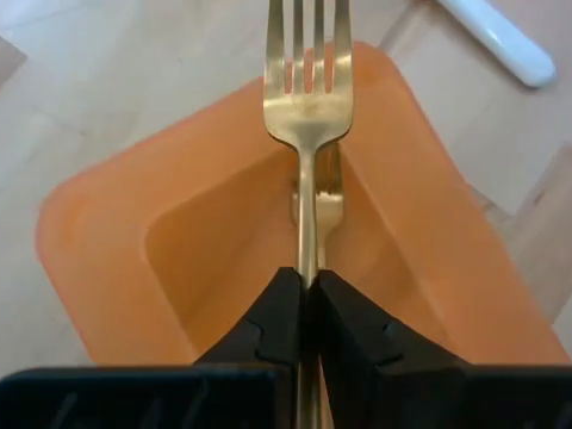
What's the distance to the orange bin at pixel (x=186, y=240) from the camera position? Answer: 18.1 centimetres
What depth does the camera see the gold fork at pixel (x=308, y=117) at? Answer: 11.5 centimetres
Does pixel (x=285, y=64) or pixel (x=197, y=75) sit farther from the camera? Answer: pixel (x=197, y=75)
